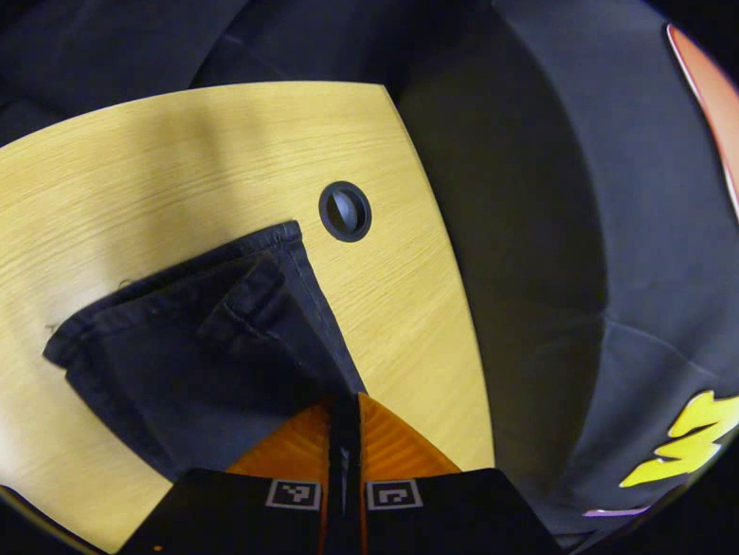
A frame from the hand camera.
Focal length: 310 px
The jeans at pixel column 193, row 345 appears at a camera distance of 15 centimetres.
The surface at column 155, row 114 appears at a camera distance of 14 centimetres.
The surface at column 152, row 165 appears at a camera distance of 14 centimetres.
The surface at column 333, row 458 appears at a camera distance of 9 centimetres.
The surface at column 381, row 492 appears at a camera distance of 6 centimetres.
